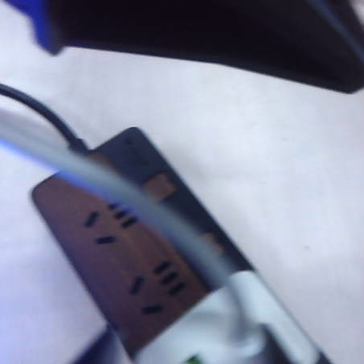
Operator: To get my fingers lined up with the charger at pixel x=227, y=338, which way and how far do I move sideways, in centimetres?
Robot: Right: 1.0 cm
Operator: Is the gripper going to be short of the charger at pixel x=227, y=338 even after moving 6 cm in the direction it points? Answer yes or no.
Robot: No
